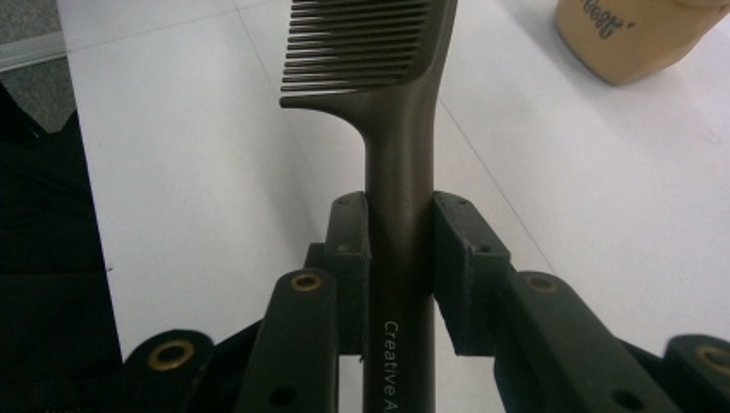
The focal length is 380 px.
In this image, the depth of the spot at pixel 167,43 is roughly 23.8 centimetres.
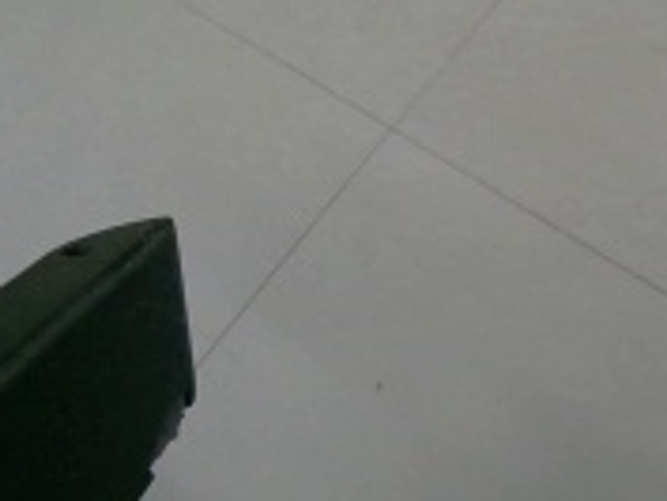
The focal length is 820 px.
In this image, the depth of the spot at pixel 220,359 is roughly 18.4 centimetres.
